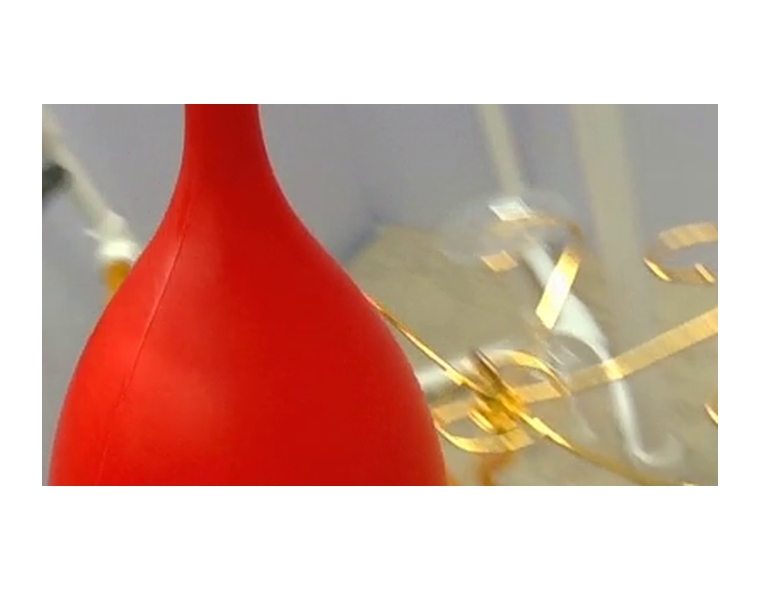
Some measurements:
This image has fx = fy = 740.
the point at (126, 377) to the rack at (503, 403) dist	0.264 m
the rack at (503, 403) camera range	0.336 m
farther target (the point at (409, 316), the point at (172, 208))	The point at (409, 316)
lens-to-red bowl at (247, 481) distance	0.089 m
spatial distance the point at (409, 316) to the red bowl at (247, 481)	0.835 m
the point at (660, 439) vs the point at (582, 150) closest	The point at (582, 150)
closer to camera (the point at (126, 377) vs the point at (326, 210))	The point at (126, 377)
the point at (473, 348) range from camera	0.840 m
